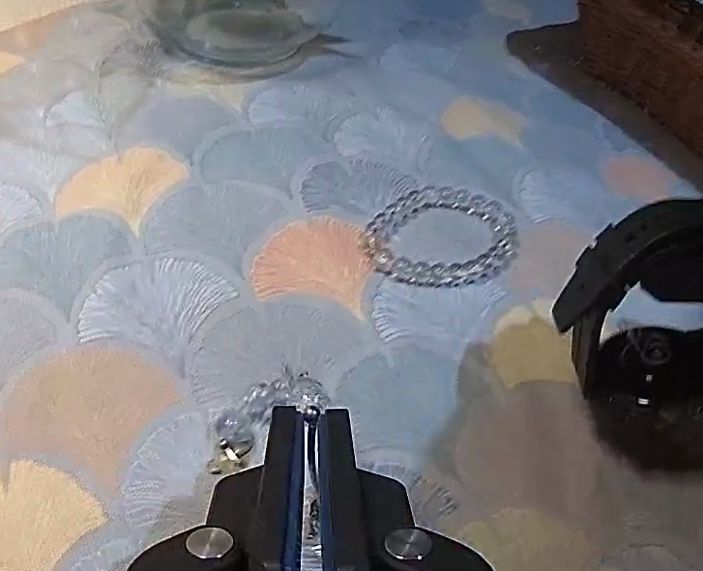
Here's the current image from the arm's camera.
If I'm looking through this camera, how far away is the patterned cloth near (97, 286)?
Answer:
20.5 cm
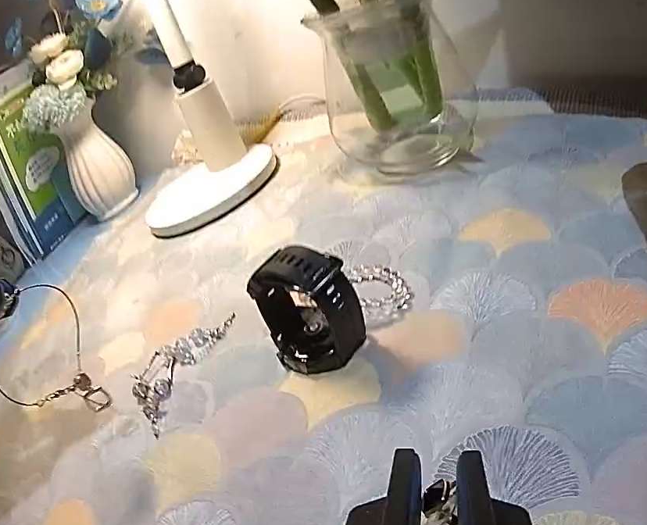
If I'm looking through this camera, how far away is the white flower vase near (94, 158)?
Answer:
62.5 cm
